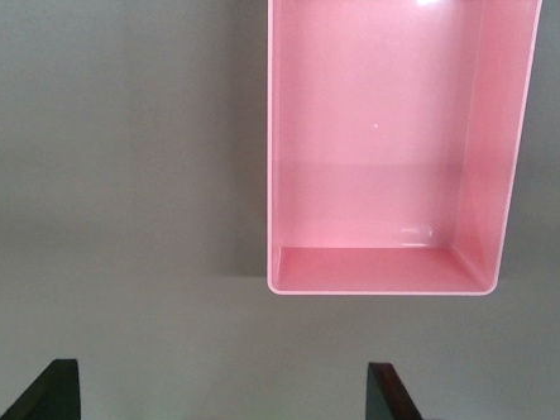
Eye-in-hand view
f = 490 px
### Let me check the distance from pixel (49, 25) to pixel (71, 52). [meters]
about 0.035 m

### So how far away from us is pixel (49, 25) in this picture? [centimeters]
about 52.1 cm

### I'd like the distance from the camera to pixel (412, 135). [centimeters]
about 56.6 cm

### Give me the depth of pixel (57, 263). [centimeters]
about 61.4 cm

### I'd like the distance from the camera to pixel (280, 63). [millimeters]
about 537 mm

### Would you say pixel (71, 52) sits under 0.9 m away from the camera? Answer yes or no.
yes

